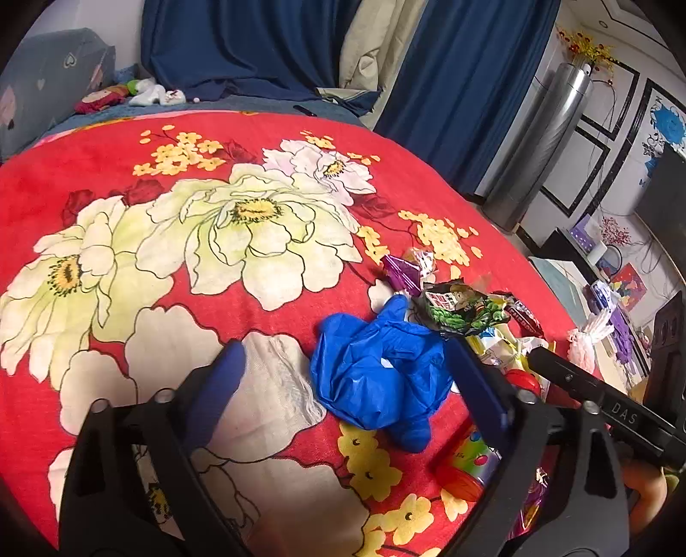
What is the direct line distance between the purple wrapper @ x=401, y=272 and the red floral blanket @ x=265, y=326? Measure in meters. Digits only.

0.096

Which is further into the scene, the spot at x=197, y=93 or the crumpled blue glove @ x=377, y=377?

spot at x=197, y=93

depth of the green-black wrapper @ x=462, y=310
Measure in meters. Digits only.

0.153

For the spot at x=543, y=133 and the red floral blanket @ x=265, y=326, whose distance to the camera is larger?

spot at x=543, y=133

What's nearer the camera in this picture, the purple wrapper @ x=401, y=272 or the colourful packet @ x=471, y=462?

colourful packet

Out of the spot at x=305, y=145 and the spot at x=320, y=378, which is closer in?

spot at x=320, y=378

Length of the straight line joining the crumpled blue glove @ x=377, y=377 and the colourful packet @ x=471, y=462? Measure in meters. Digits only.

0.068

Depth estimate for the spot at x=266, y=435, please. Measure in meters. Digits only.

0.092

